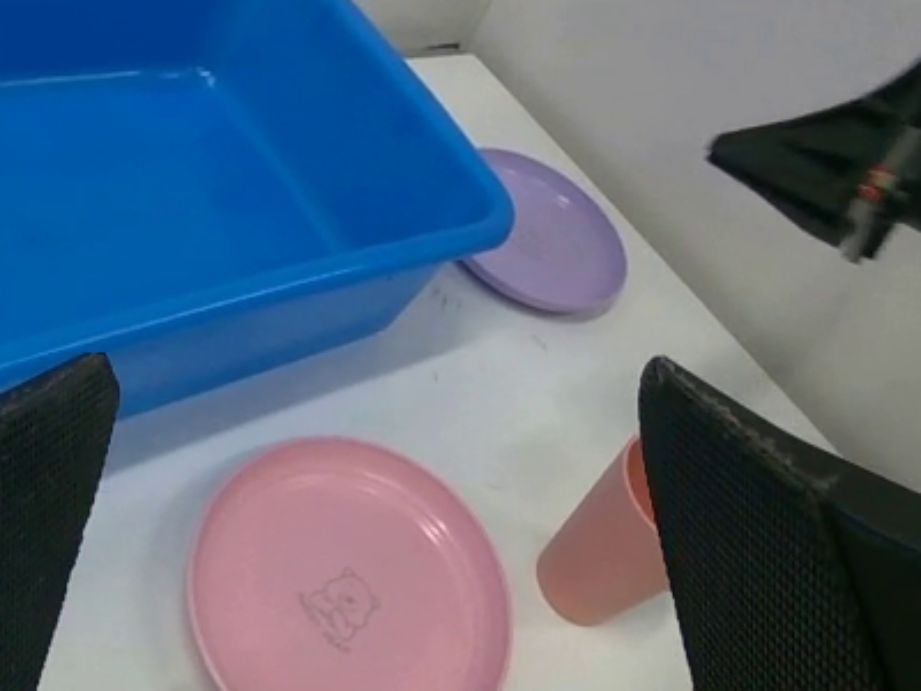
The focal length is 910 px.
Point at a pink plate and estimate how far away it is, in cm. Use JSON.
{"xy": [348, 595], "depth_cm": 53.5}
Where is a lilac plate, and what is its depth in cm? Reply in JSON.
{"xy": [562, 261], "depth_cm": 85.3}
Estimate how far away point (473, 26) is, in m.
1.08
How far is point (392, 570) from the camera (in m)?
0.56
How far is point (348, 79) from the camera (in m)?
0.70
